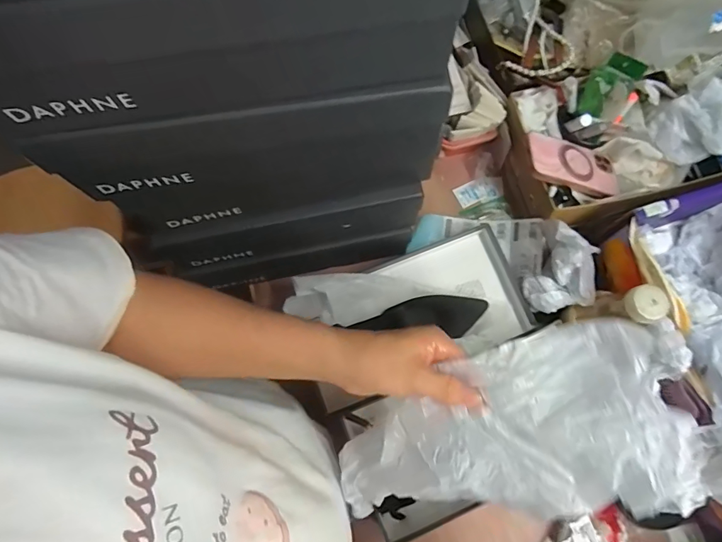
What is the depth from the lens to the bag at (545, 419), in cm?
37.5
